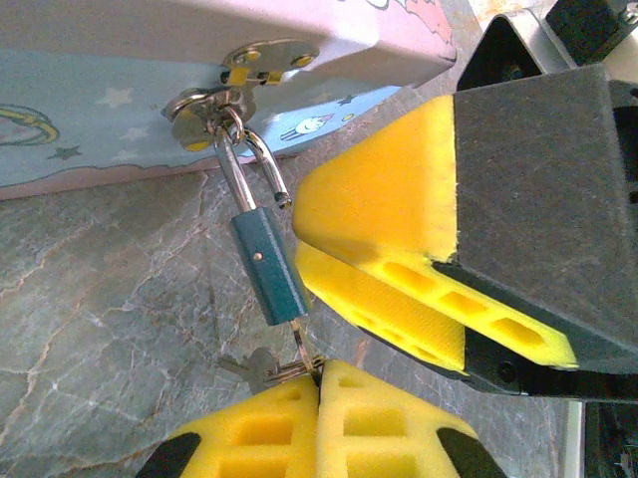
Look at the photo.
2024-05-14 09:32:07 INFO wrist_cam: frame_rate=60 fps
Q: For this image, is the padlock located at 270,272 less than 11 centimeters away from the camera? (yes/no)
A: Yes.
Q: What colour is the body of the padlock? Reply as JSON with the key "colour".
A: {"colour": "dark green"}
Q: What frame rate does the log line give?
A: 60 fps
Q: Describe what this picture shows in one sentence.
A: Yellow-fingered robot grippers are working at an open padlock that hangs from the latch of a pastel box with cartoon drawings, with a key in the lock.
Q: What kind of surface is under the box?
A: It is a grey, marble-like surface with pale veins.
